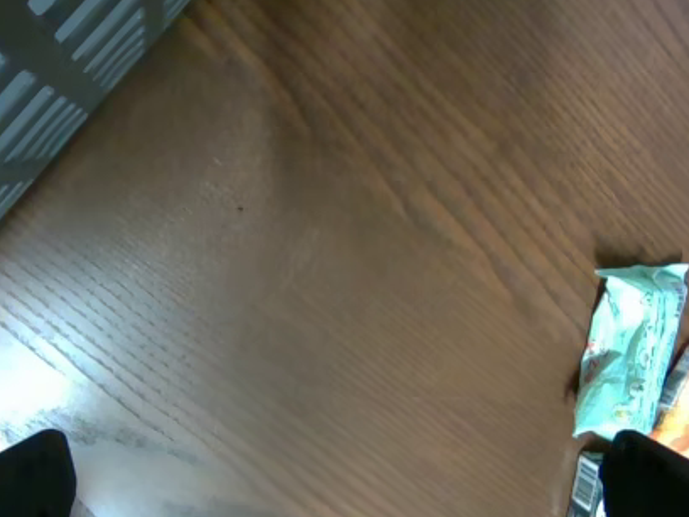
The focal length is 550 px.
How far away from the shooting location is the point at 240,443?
1.016 feet

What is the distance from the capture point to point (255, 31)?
0.290 meters

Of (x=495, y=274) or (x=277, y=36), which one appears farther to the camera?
(x=495, y=274)

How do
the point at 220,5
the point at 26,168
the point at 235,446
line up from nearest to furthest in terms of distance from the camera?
the point at 26,168
the point at 220,5
the point at 235,446

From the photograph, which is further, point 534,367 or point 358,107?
point 534,367

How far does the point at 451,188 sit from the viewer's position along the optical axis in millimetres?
326

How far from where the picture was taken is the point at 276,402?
31.3cm

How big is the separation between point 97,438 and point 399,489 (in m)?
0.180

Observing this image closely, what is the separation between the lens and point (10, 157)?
7.02 inches

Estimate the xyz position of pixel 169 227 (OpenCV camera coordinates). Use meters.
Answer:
(-0.092, -0.016, 0.288)

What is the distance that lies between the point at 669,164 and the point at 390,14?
0.687 feet

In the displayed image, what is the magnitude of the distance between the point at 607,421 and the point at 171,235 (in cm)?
27.5

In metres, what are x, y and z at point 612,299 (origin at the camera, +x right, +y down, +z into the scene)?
(0.165, 0.026, 0.340)

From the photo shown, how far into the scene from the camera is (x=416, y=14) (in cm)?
31.0

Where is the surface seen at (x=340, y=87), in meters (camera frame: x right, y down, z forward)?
(-0.003, -0.094, 0.304)

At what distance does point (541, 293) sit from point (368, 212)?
4.92 inches

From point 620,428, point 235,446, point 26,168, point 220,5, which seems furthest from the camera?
point 620,428

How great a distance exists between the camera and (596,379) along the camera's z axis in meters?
0.335

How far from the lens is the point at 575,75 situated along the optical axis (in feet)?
1.113

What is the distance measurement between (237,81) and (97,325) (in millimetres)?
148

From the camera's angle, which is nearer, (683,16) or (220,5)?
(220,5)

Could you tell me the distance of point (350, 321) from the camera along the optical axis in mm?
319

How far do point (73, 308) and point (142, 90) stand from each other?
11.8 cm
